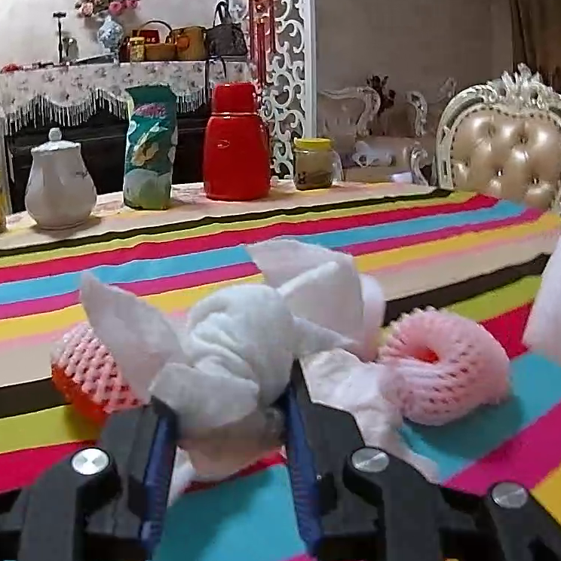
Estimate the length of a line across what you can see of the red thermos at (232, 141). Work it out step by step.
Real size ≈ 13.2 cm
Opposite edges: (203, 141), (268, 141)
Size in pixels = 268 − 203 = 65 px
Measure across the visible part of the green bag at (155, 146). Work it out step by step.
Real size ≈ 9.9 cm
Opposite edges: (125, 146), (176, 147)
Size in pixels = √((176 − 125)² + (147 − 146)²) = 51 px
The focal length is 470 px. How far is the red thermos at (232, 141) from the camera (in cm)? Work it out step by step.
Depth = focal length × real size / size in pixels = 470 × 13.2 / 65 = 95.4 cm
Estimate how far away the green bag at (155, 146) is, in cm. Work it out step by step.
Depth = focal length × real size / size in pixels = 470 × 9.9 / 51 = 91.2 cm
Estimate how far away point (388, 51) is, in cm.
379.6
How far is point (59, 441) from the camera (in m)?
0.274
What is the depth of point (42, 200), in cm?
72.2
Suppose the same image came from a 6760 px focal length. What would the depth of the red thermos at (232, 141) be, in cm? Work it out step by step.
Depth = focal length × real size / size in pixels = 6760 × 13.2 / 65 = 1372.8 cm
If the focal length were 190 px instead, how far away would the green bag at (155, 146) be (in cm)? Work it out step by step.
Depth = focal length × real size / size in pixels = 190 × 9.9 / 51 = 36.9 cm
